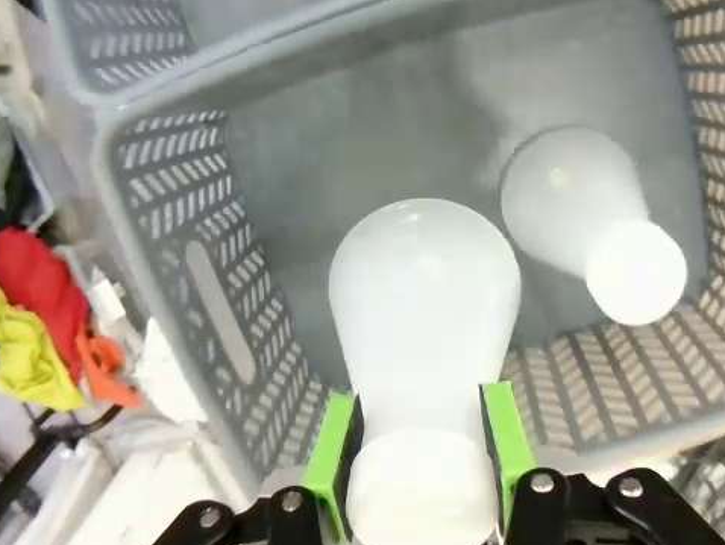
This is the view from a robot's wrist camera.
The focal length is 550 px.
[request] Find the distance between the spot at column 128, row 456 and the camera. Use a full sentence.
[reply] The estimated depth of the spot at column 128, row 456 from the camera is 1.604 meters.
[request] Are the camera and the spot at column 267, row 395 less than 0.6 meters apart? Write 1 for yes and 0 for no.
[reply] 1
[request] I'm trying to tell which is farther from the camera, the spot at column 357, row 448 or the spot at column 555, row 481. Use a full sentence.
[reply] Seen from the camera, of the spot at column 357, row 448 and the spot at column 555, row 481 the further one is the spot at column 357, row 448.
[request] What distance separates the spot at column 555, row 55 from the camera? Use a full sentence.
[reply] The photo places the spot at column 555, row 55 at a depth of 0.288 meters.
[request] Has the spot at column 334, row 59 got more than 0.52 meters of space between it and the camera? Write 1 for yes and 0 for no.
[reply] 0
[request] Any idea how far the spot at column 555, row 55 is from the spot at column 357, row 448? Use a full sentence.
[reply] distance from the spot at column 555, row 55 to the spot at column 357, row 448 is roughly 0.255 meters
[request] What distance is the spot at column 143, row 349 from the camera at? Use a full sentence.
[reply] From where the picture was taken, the spot at column 143, row 349 is about 1.412 meters away.
